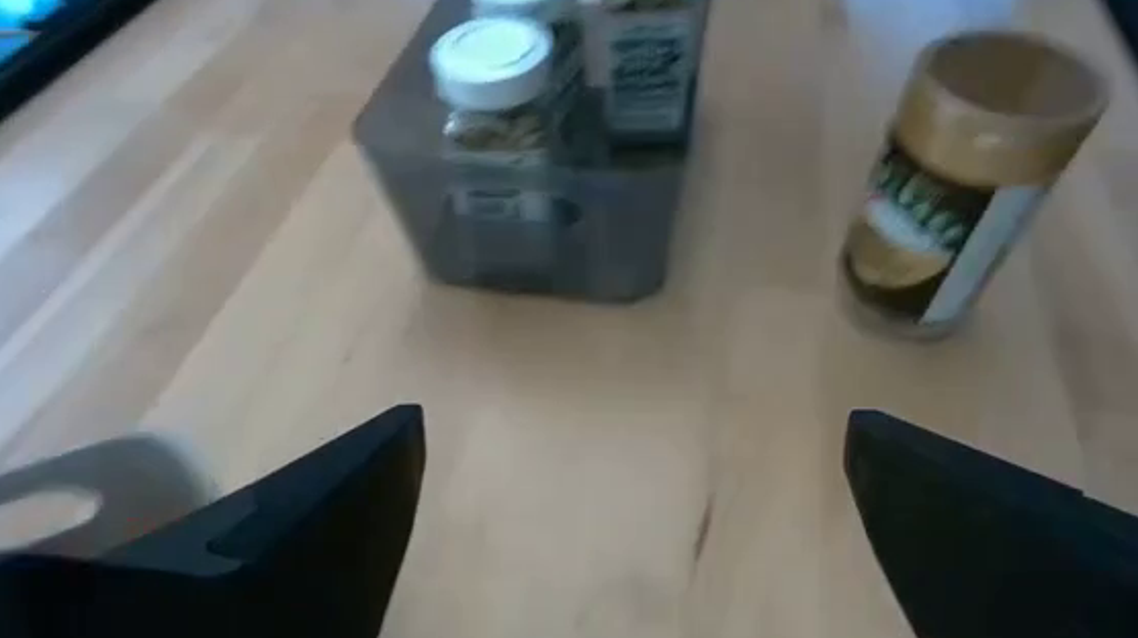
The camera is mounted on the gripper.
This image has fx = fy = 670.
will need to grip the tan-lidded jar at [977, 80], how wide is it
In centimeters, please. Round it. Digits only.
6
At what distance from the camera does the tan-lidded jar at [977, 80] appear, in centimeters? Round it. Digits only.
23
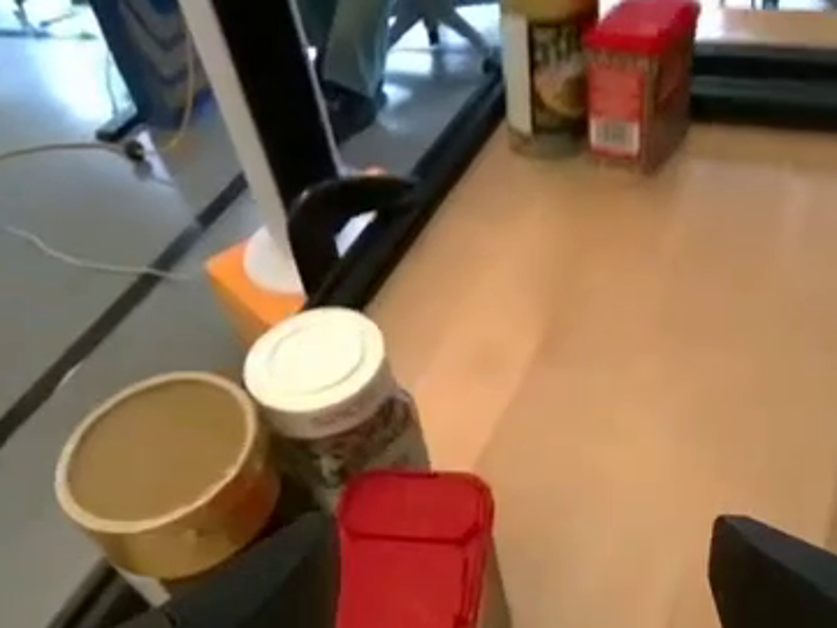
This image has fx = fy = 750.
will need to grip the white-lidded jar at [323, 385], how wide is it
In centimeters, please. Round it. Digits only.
4
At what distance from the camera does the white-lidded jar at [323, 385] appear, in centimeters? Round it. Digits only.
22
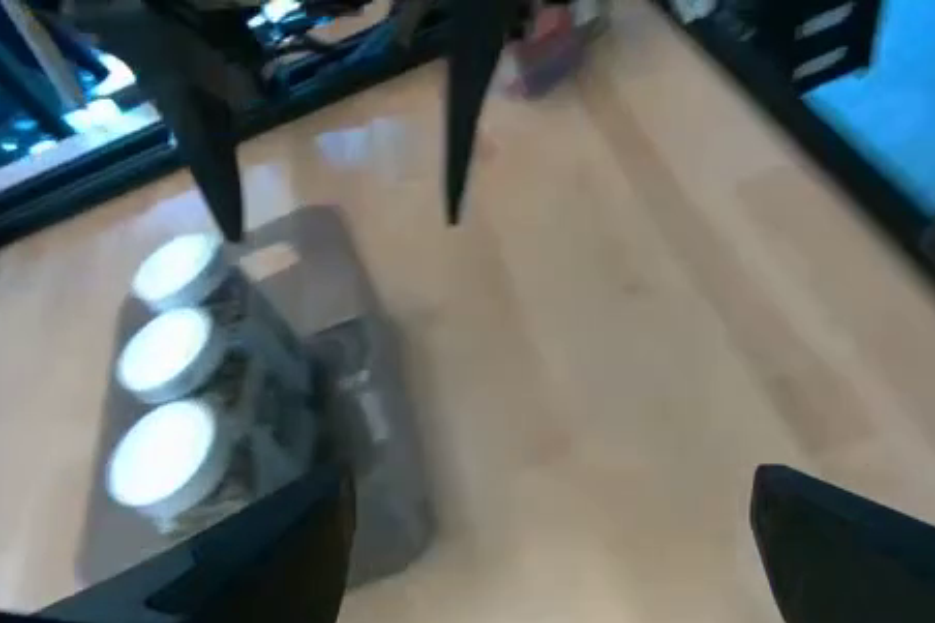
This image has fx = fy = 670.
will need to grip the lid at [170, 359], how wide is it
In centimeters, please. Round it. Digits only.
4
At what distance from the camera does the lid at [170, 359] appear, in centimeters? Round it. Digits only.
28
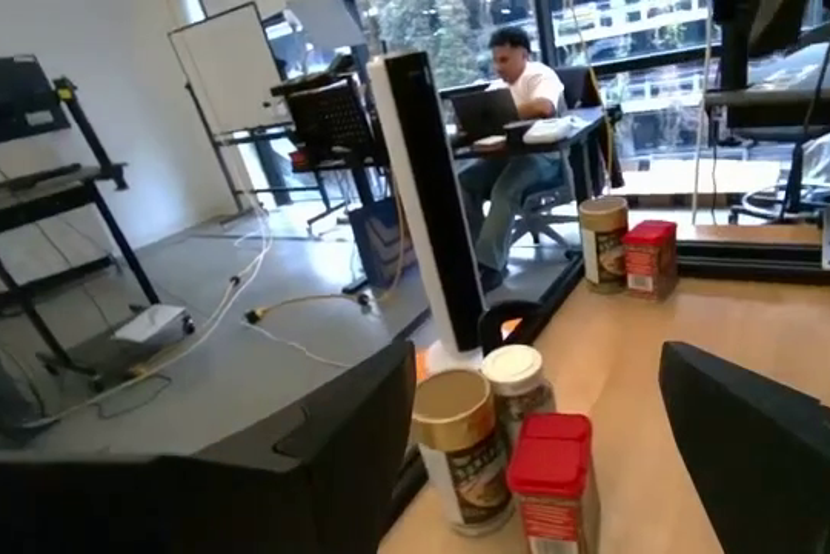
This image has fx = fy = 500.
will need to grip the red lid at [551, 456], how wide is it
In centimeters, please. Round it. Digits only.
5
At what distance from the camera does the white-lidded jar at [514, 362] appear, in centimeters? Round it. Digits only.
36
